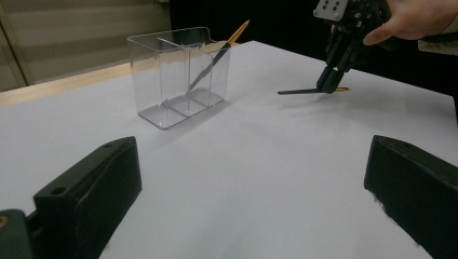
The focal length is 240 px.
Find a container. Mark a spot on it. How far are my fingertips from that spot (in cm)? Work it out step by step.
Where the fingertips would meet: at (249, 145), depth ~ 11.4 cm
Container: at (162, 81), depth ~ 26.1 cm
Ahead = object depth - fingertip depth = 26.1 - 11.4 = 14.7 cm
Right of the fingertips ~ -8.4 cm
Down from the fingertips ~ -6.1 cm
Total distance = sqrt(ahead**2 + right**2 + down**2) = sqrt(14.7**2 + (-8.4)**2 + (-6.1)**2) = 18.0 cm
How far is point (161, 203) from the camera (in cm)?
20.7
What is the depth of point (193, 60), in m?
0.282
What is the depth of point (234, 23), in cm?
119.1
